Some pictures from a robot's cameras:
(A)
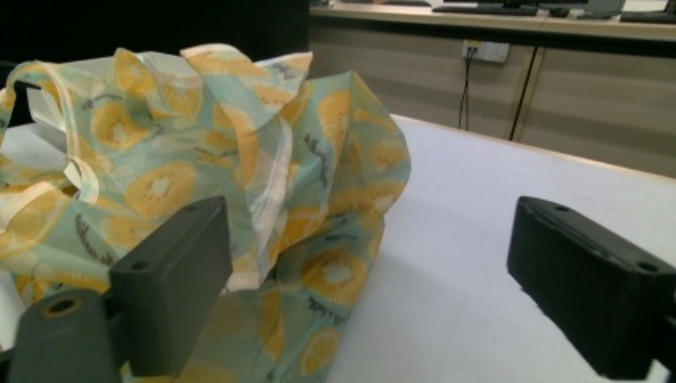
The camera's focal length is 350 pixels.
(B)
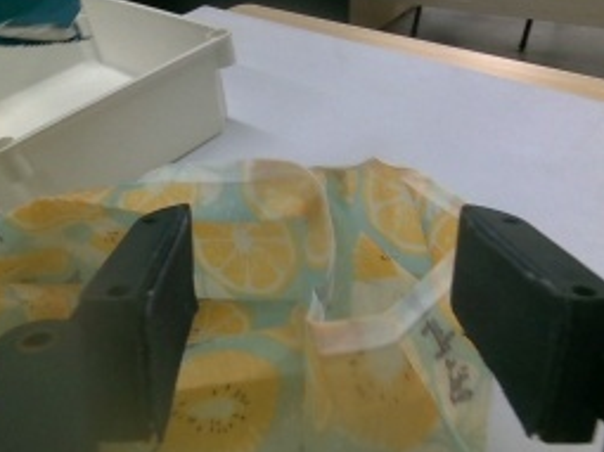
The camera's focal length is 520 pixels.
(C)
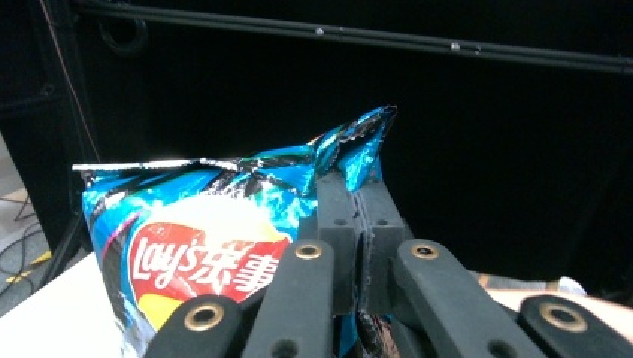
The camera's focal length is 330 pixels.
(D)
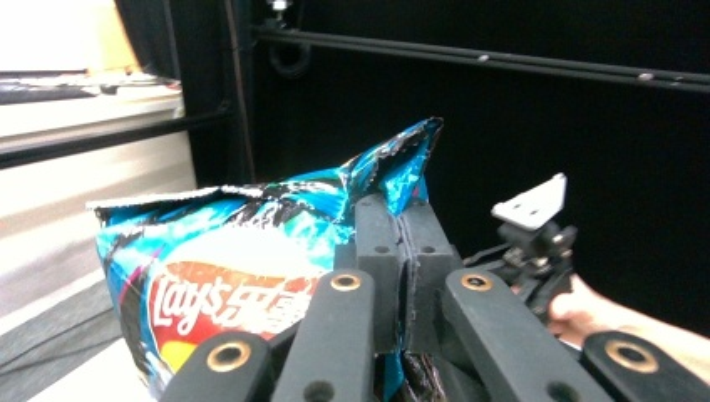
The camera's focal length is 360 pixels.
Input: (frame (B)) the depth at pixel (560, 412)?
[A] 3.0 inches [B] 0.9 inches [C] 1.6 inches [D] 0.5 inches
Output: [A]
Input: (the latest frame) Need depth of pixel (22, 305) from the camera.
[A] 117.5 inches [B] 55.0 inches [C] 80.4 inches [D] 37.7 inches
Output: [B]
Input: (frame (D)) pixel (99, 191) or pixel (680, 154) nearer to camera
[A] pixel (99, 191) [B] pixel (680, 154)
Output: [B]
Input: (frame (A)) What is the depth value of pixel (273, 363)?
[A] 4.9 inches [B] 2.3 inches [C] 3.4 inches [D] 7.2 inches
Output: [D]
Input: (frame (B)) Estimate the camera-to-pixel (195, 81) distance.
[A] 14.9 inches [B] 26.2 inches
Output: [A]
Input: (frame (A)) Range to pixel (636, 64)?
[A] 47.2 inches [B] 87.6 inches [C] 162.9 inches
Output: [A]
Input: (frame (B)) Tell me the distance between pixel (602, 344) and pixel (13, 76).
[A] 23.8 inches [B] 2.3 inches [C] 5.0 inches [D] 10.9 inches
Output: [A]
